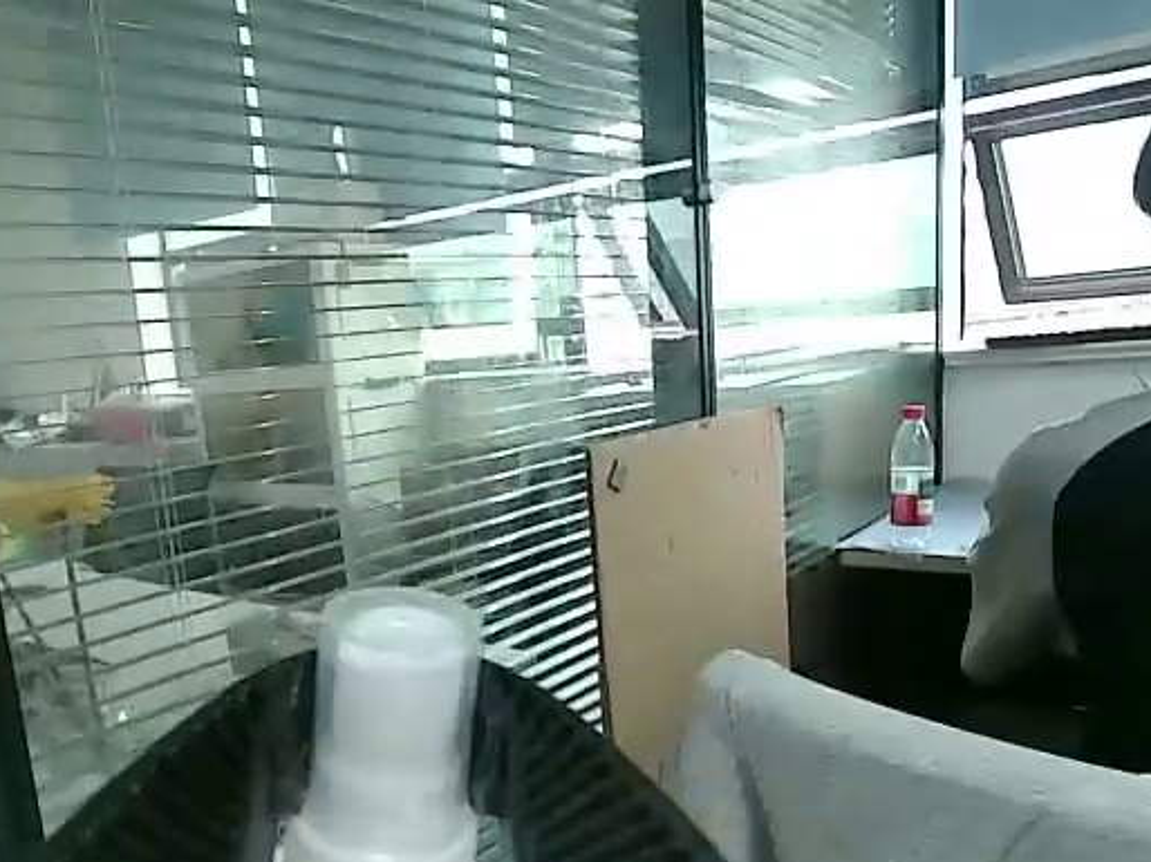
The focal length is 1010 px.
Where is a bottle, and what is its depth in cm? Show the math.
Location: (912, 457)
Edge pixels: (912, 404), (912, 549)
Apparent size = 549 - 404 = 145 px
Real size ~ 23.7 cm
Depth = focal length * real size / apparent size = 1010 * 23.7 / 145 = 165.1 cm
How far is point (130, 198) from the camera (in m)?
0.710
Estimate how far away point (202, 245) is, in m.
0.754
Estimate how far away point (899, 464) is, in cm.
164.5
